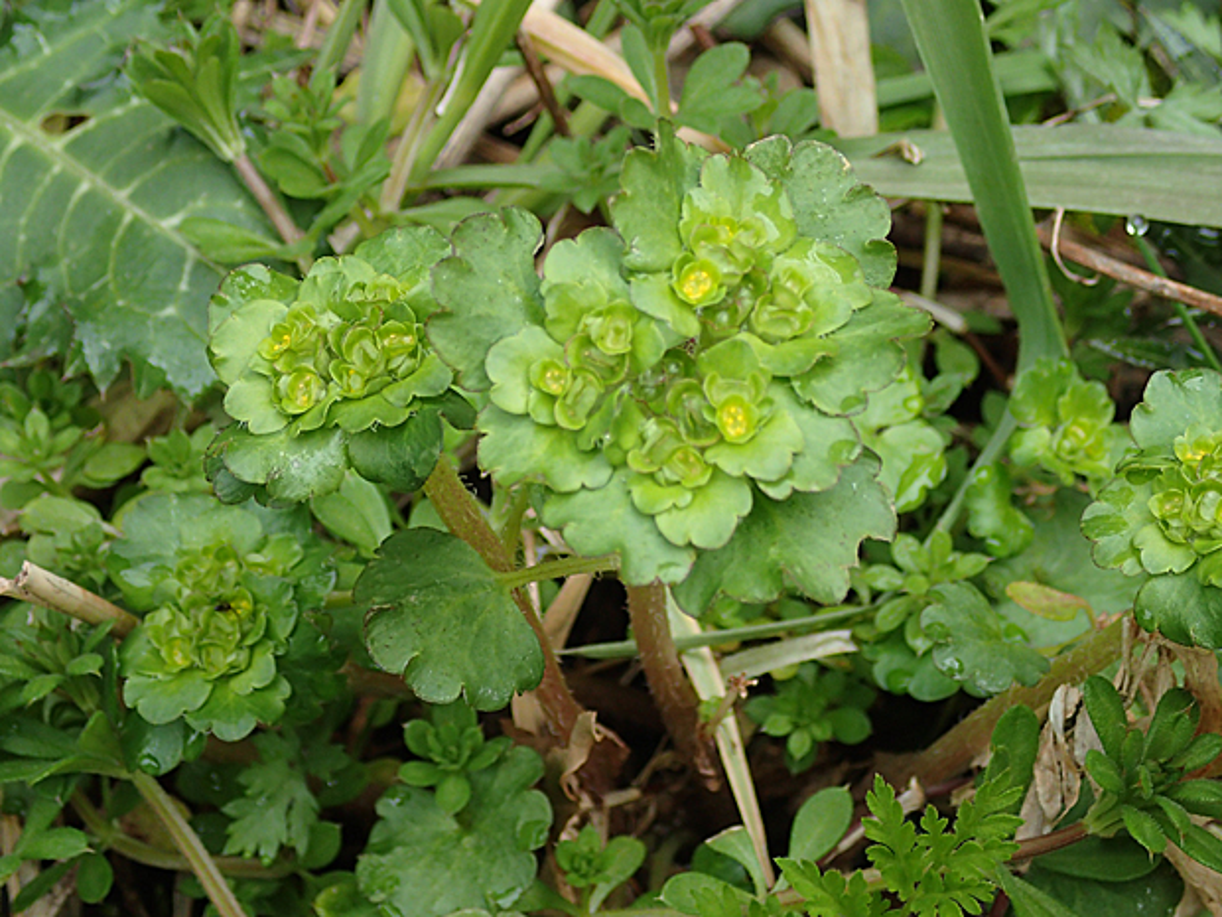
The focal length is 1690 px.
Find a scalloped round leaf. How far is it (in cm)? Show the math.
Pixel: (795, 545)
Edges: (678, 602), (887, 497)
Span in the image = sqrt((887 - 678)^2 + (602 - 497)^2) = 234 px
Actual span: about 2.3 cm
Distance = focal length * actual span / span in the image = 1690 * 2.3 / 234 = 16.6 cm
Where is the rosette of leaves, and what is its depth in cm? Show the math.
Pixel: (688, 367)
Edges: (475, 217), (893, 521)
Span in the image = sqrt((893 - 475)^2 + (521 - 217)^2) = 517 px
Actual span: about 5.1 cm
Distance = focal length * actual span / span in the image = 1690 * 5.1 / 517 = 16.7 cm
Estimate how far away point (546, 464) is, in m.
0.17
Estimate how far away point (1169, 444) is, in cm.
19.0
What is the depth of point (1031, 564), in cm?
25.3
